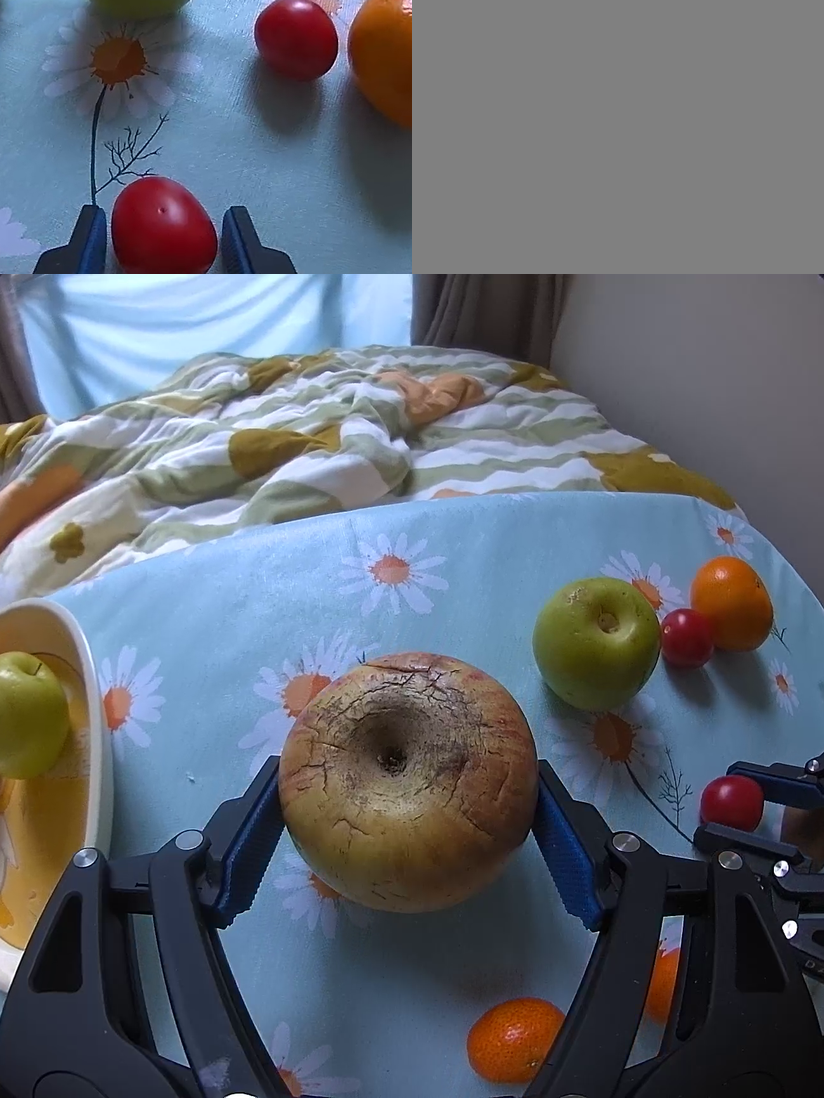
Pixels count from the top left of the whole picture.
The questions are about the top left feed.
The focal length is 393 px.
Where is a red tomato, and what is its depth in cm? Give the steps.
Position in the image: (164, 230)
Endpoints: (112, 244), (209, 217)
Size in pixels = √((209 − 112)² + (244 − 217)²) = 101 px
True size ≈ 2.9 cm
Distance from the camera = focal length × true size / size in pixels = 393 × 2.9 / 101 = 11.3 cm
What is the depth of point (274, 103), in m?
0.146
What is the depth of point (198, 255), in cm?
10.5
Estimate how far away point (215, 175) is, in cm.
13.5
